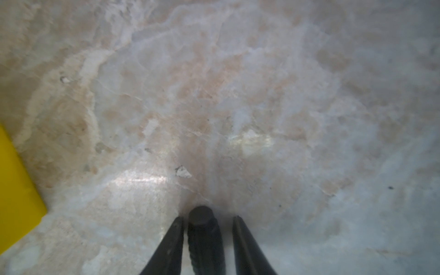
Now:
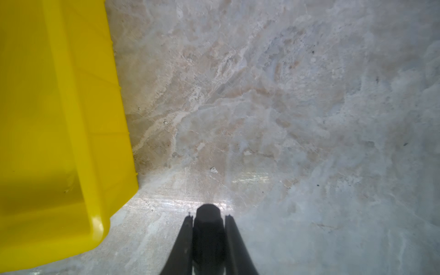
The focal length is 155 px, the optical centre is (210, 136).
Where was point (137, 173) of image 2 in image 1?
[34, 188]
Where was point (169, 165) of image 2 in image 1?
[93, 168]
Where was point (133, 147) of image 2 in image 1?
[12, 138]
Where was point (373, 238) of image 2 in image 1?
out of view
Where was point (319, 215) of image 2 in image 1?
[384, 238]
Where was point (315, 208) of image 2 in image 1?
[378, 227]
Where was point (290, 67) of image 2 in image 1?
out of view
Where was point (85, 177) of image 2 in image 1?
out of view
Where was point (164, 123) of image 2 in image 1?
[63, 81]
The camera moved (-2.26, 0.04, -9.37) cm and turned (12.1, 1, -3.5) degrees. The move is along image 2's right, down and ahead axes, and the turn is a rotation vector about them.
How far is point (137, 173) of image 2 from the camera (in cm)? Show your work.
In image 1: (34, 188)
Lens distortion: small
With the camera's turn undone = (34, 188) rotated by (-12.1, -1, 3.5) degrees = (6, 217)
Disparity in x = 6 - 137 = -131 px
Pixels from centre = 6 - 210 = -204 px
Depth = (focal length * move right - pixels from centre * move ahead) / disparity = (155 * (-2.26) - (-204) * (-9.37)) / (-131) = (-350.3 - 1911.48) / (-131) = -2261.78 / (-131) = 17.3 cm
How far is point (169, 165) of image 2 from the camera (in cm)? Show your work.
In image 1: (93, 168)
Lens distortion: small
With the camera's turn undone = (93, 168) rotated by (-12.1, -1, 3.5) degrees = (78, 197)
Disparity in x = 78 - 169 = -91 px
Pixels from centre = 78 - 210 = -132 px
Depth = (focal length * move right - pixels from centre * move ahead) / disparity = (155 * (-2.26) - (-132) * (-9.37)) / (-91) = (-350.3 - 1236.84) / (-91) = -1587.14 / (-91) = 17.4 cm
